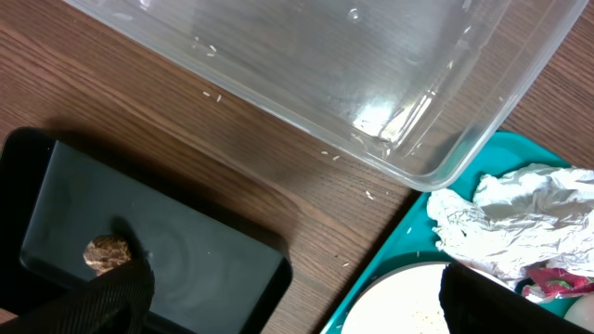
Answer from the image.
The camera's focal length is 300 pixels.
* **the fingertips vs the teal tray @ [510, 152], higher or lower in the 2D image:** lower
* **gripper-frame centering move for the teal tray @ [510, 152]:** 19 cm right and 3 cm down
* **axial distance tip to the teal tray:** 17 cm
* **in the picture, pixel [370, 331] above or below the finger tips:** below
